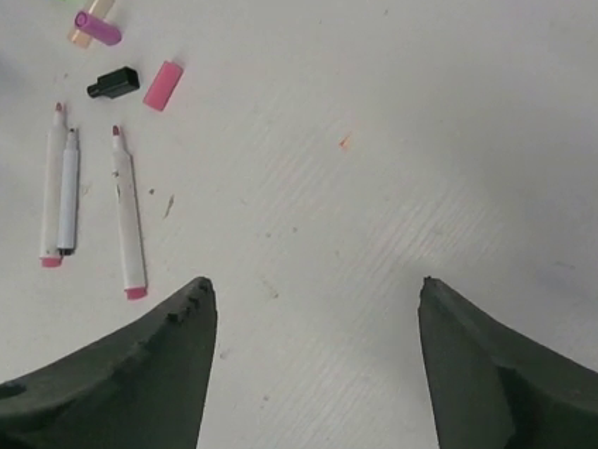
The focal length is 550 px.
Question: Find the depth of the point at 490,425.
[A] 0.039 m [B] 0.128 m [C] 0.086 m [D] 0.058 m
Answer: [C]

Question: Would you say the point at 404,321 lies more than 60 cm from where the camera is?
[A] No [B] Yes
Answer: [A]

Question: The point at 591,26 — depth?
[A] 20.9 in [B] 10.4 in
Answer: [B]

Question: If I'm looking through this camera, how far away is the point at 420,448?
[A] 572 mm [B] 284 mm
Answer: [B]

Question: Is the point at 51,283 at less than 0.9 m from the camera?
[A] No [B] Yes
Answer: [B]

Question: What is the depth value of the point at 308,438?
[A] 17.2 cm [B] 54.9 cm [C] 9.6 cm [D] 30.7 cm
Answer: [D]

